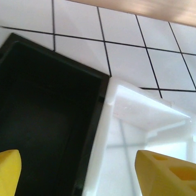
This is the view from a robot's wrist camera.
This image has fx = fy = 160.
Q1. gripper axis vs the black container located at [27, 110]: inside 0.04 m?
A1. nope

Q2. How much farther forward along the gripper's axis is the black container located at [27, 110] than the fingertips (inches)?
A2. 4.8 in more.

